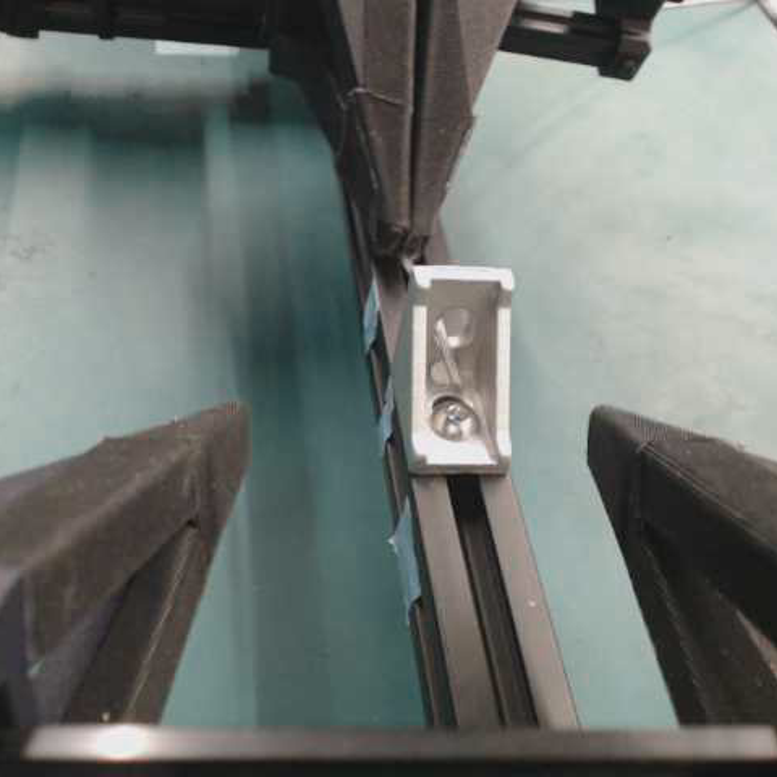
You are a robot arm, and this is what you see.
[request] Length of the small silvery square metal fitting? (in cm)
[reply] 3.8
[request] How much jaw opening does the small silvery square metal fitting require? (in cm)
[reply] 2.2
